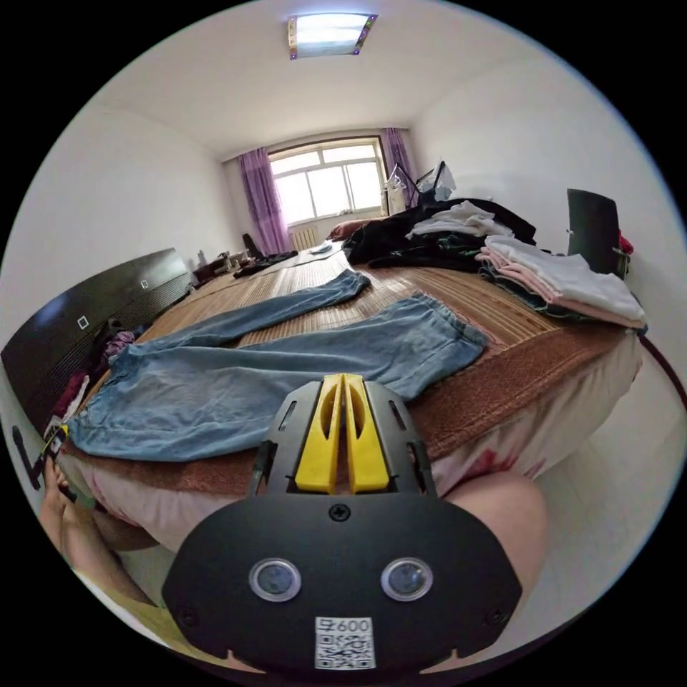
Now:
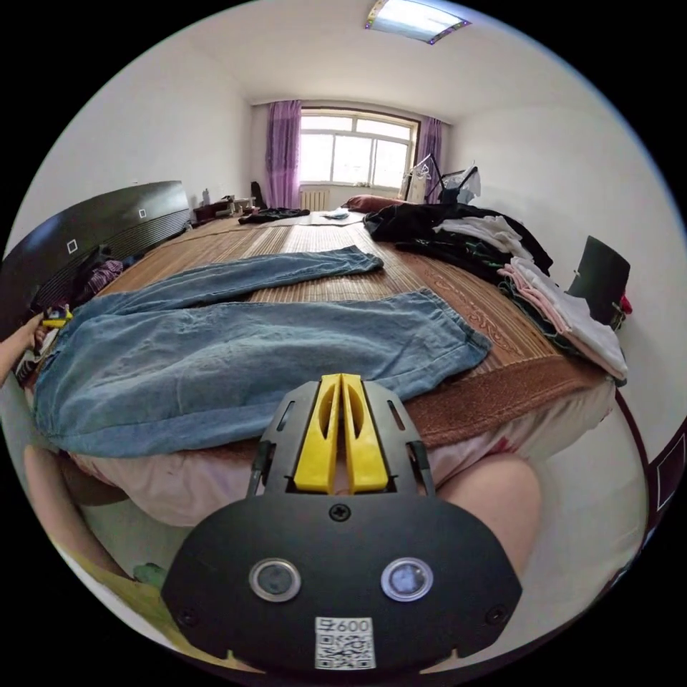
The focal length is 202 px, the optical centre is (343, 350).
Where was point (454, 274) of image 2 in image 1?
[430, 275]
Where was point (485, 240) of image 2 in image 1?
[457, 230]
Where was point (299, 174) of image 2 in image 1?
[284, 218]
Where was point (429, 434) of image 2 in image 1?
hidden
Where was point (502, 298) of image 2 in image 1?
[483, 284]
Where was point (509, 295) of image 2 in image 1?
[490, 279]
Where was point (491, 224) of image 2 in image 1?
[459, 212]
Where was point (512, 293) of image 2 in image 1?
[492, 275]
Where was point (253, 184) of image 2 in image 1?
[245, 236]
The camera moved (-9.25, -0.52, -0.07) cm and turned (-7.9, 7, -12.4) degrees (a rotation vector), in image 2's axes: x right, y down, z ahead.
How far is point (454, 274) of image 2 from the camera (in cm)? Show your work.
In image 1: (430, 275)
Lens distortion: too large to triangulate
Depth by eye: about 44.6 cm
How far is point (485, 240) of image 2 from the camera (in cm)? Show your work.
In image 1: (457, 230)
Lens distortion: too large to triangulate
Depth by eye: about 53.3 cm
